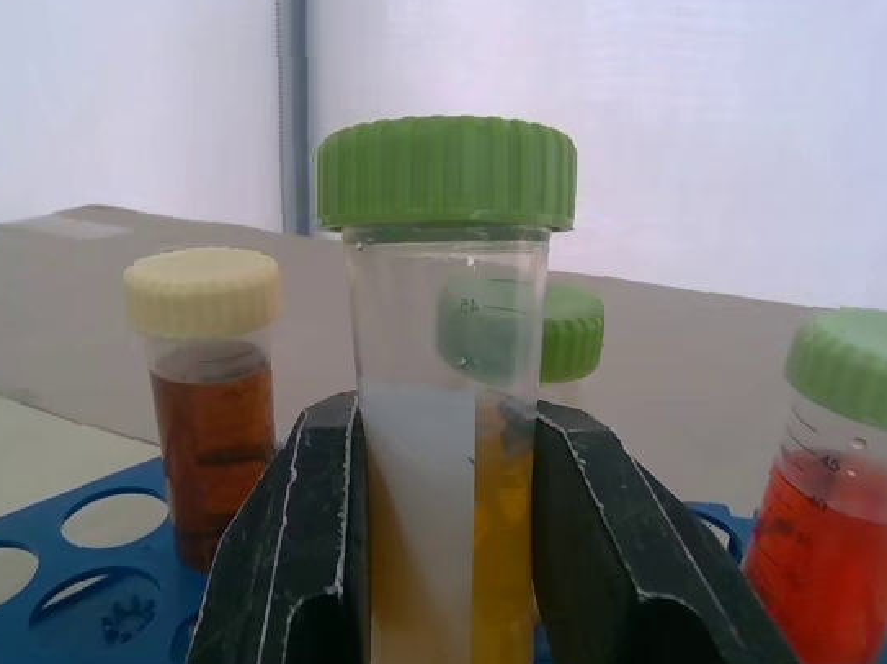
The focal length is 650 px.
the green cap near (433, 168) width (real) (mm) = 11
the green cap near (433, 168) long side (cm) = 3.0
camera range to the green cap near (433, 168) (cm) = 6.8
